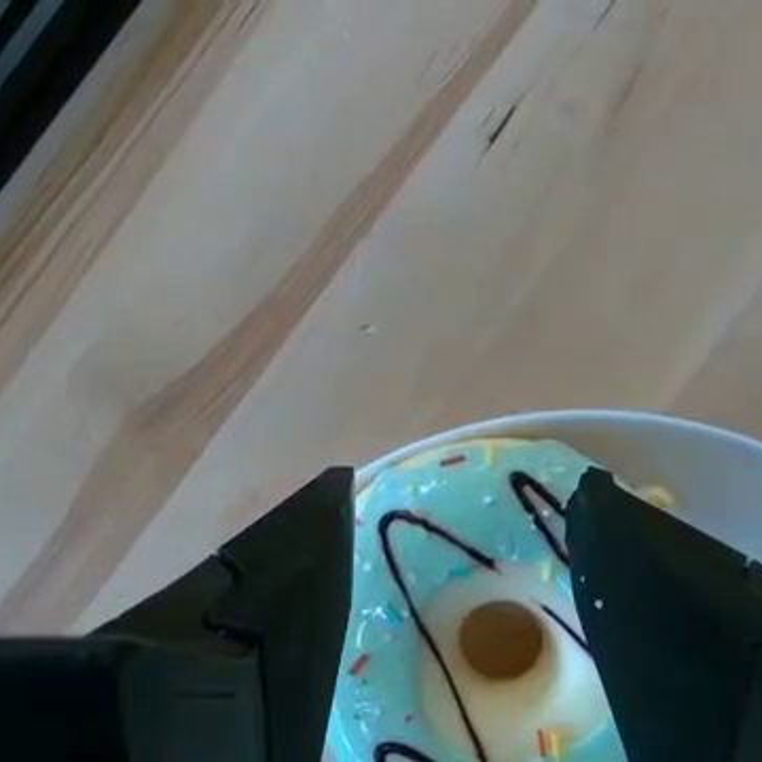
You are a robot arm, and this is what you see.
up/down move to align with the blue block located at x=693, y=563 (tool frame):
No blue block in view.
